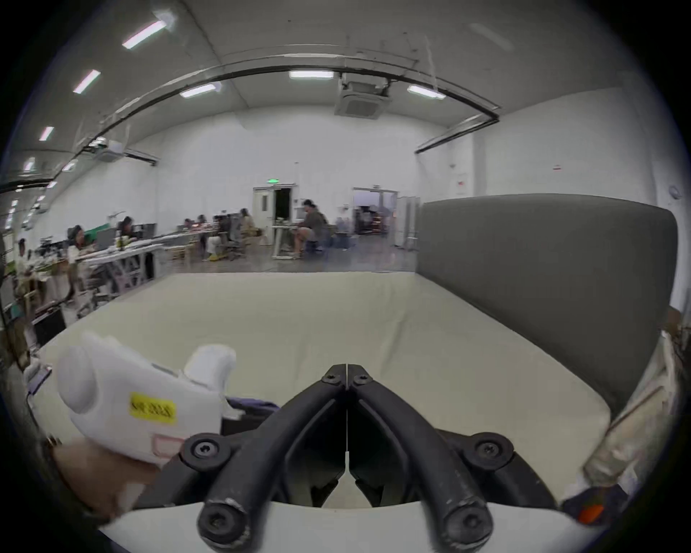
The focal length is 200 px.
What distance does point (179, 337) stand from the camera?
1.692 ft

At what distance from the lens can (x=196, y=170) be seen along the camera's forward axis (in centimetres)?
551.2

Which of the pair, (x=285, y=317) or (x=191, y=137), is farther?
(x=191, y=137)

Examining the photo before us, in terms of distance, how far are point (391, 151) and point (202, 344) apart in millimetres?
8102

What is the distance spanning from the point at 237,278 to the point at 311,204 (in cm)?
331.0

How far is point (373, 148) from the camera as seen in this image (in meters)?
6.49

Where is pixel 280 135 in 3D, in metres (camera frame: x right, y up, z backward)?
(-2.261, 4.950, -5.820)

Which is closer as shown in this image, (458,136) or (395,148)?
(458,136)

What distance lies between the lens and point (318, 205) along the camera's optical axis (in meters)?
6.79

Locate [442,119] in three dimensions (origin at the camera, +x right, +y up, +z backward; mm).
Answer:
(3784, 6155, -5874)

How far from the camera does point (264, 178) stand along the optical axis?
6.18 metres

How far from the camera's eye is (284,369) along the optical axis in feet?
1.52

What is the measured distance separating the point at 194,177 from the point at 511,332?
8.79 metres

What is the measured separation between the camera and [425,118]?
6.07 m

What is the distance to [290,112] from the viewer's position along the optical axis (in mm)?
5594

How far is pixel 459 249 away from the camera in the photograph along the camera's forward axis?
0.94 meters

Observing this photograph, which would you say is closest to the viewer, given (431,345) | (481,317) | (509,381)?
(509,381)

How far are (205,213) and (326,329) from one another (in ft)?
25.39

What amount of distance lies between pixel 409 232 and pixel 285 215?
4242 millimetres

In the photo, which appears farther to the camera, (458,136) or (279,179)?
(279,179)

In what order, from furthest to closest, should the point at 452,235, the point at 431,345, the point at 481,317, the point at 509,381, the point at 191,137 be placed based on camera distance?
the point at 191,137 > the point at 452,235 > the point at 481,317 > the point at 431,345 > the point at 509,381

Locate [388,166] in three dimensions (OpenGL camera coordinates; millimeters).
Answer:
(1574, 4089, -6760)

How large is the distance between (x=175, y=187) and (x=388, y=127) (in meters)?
8.40
